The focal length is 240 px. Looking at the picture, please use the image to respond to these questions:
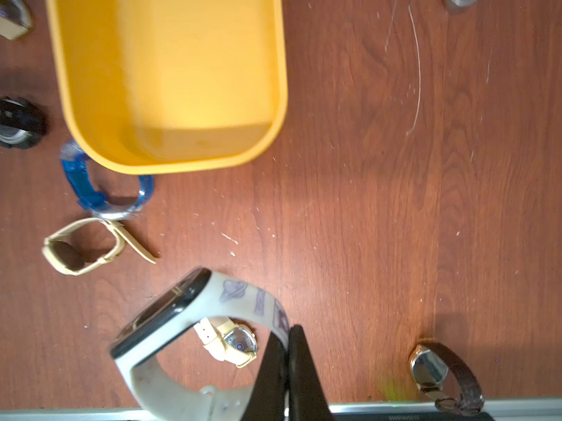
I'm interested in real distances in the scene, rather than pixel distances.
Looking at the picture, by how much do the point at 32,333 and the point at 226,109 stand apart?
0.980 ft

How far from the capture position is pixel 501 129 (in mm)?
245

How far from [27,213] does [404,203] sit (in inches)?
15.38

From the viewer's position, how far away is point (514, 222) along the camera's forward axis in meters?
0.253

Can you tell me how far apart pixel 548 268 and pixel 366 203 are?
227 millimetres

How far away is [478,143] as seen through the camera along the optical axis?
246 mm

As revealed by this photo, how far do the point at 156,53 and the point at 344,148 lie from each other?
204mm

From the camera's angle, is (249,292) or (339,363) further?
(339,363)

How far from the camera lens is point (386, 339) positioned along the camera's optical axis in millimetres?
261

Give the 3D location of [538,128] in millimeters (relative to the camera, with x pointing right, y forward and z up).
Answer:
(283, 245, 84)

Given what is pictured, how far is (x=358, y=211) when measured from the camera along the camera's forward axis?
250 millimetres

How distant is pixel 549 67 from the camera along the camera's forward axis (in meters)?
0.240

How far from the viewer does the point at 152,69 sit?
23.5 centimetres

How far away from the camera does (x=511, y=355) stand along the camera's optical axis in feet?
0.870

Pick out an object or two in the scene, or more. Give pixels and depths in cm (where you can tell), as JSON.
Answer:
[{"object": "box", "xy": [281, 91]}, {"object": "brown watch", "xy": [445, 375], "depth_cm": 25.7}, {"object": "beige watch", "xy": [80, 246], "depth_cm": 25.3}, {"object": "blue watch", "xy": [105, 189], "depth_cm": 24.6}, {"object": "worktop", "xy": [438, 182], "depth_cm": 24.9}]

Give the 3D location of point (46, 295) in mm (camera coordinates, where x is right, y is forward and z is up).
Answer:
(-243, 258, -83)

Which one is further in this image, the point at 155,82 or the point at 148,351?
the point at 155,82

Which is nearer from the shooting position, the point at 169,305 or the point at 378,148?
the point at 169,305
